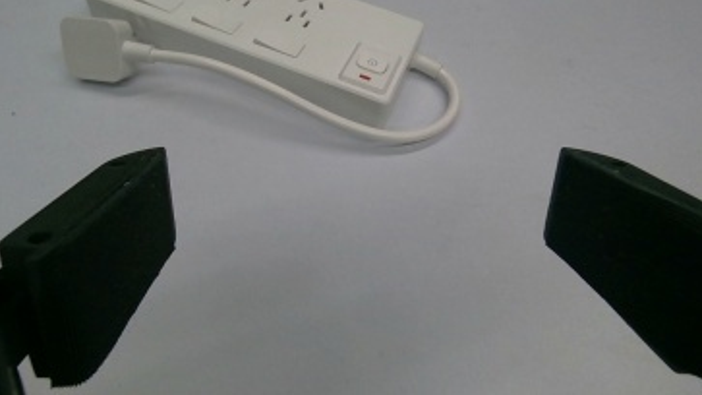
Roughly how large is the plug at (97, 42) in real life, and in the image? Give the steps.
True size ≈ 3.6 cm
Opposite edges: (97, 18), (97, 80)
Size in the image = 80 - 18 = 62 px
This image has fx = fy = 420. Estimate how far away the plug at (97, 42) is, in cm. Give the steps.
Depth = focal length × true size / size in the image = 420 × 3.6 / 62 = 24.4 cm
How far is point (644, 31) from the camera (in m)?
0.348
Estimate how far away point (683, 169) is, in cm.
26.2
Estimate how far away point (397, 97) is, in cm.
26.7
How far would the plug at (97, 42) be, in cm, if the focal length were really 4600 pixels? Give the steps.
Depth = focal length × true size / size in the image = 4600 × 3.6 / 62 = 267.1 cm
